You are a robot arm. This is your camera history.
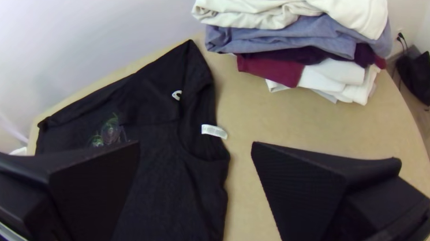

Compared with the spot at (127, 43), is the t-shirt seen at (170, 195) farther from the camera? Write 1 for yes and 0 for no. 0
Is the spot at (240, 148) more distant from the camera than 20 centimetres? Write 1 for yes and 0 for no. 1
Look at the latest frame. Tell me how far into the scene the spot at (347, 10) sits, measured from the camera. 16.9 centimetres
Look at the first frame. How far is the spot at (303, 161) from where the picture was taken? 6.7 centimetres
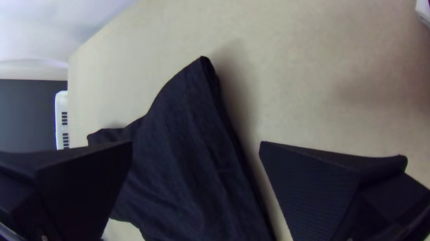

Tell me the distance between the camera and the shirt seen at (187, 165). 18.7 centimetres
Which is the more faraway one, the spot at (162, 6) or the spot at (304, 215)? The spot at (162, 6)
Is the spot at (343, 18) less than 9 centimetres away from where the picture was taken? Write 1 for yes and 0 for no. 0
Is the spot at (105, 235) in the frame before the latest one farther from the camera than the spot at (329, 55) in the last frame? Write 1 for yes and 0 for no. 0
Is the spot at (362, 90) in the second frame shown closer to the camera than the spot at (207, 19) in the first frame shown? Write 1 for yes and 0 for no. 1
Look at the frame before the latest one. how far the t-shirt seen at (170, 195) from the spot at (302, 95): 29.5 centimetres
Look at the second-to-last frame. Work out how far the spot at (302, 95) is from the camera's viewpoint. 33.3 centimetres
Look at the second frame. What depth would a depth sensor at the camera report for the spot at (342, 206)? 4.9 centimetres
